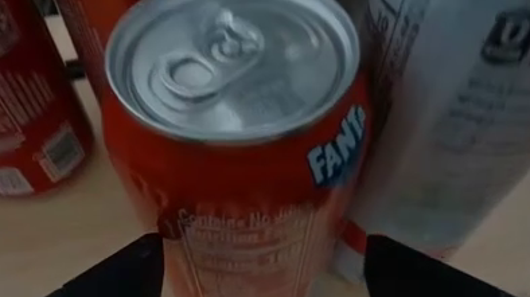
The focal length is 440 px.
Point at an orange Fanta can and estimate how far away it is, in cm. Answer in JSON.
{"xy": [233, 149], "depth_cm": 8.4}
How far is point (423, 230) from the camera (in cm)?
13.5
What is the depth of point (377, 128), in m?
0.11
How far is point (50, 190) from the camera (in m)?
0.21
